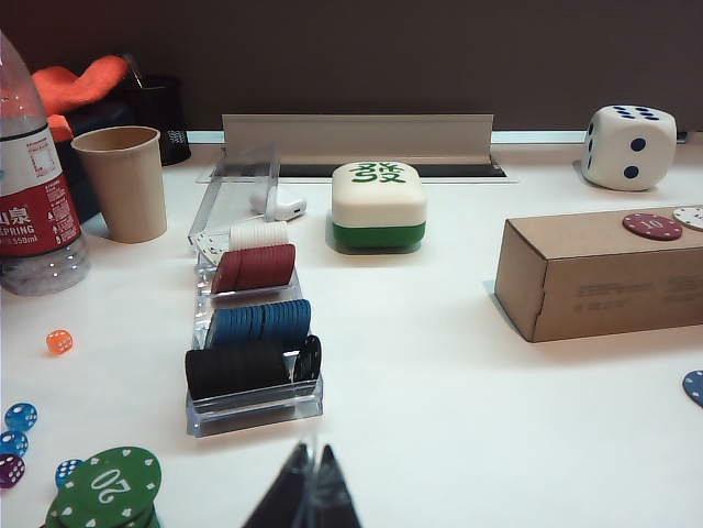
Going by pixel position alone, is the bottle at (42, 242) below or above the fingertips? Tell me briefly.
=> In the photo, the bottle at (42, 242) is above the fingertips.
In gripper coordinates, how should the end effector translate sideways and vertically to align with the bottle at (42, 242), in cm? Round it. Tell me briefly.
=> Shift 24 cm left and 9 cm down.
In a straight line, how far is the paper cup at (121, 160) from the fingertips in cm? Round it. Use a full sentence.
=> The straight-line distance between the gripper tips and the paper cup at (121, 160) is 41 cm.
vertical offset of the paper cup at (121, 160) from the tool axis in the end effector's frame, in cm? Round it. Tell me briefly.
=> The gripper should go 5 cm down.
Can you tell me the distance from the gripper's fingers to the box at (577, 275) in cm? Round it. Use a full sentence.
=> The distance from the fingertips to the box at (577, 275) is 28 cm.
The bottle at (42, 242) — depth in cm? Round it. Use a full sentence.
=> The picture puts the bottle at (42, 242) at a depth of 38 cm.
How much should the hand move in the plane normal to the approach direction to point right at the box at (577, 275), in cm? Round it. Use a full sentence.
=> It's 15 cm right and 9 cm down in the gripper's frame.
